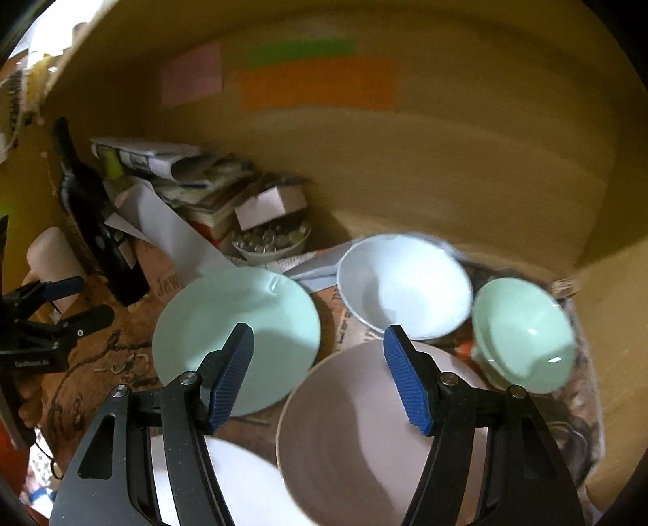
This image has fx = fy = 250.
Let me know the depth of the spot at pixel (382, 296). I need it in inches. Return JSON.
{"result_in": 11.2}
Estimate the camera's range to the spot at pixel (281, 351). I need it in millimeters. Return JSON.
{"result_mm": 233}
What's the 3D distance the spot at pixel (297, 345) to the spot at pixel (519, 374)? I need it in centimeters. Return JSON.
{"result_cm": 24.4}
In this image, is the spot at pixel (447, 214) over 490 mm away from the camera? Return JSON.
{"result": false}
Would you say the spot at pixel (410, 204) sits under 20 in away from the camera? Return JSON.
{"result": true}
